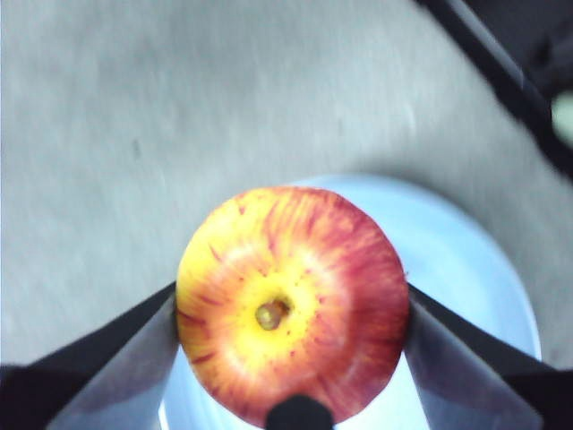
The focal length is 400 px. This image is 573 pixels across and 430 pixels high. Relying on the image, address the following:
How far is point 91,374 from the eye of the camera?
0.077 m

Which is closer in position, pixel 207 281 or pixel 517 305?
pixel 207 281

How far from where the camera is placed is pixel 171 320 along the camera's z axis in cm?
11.1

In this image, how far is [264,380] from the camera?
0.104 m

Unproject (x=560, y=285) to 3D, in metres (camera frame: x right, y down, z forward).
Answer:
(0.161, 0.043, 0.245)

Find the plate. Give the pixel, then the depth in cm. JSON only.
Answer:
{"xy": [466, 269], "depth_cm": 24.0}

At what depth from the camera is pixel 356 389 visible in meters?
0.105

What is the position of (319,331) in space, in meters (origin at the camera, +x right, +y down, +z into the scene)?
(0.007, 0.030, 0.104)

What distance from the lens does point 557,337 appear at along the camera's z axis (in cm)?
24.1

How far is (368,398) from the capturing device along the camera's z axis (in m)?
0.107

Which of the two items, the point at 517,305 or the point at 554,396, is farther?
the point at 517,305

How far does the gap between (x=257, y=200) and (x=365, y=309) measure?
0.042 metres

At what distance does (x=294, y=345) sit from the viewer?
0.104 metres

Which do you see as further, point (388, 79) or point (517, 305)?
point (388, 79)

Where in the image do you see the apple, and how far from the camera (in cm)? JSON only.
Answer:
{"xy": [293, 305], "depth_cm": 10.6}

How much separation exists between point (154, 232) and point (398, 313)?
16.1 centimetres

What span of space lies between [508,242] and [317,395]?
19.0cm

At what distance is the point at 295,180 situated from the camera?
239 millimetres

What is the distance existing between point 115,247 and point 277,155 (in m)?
0.106

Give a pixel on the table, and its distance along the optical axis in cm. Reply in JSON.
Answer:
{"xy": [179, 116], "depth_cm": 23.7}
